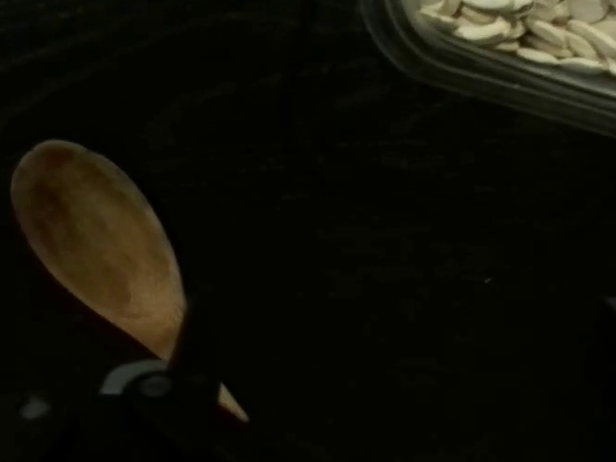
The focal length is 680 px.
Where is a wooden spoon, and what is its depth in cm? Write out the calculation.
Position in the image: (87, 218)
Endpoints: (63, 286), (151, 208)
Size in the image = sqrt((151 - 63)^2 + (286 - 208)^2) = 118 px
Real size ≈ 4.8 cm
Depth = focal length * real size / size in the image = 680 * 4.8 / 118 = 27.7 cm
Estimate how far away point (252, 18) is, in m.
0.251
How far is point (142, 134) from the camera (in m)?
0.260
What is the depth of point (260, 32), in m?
0.252
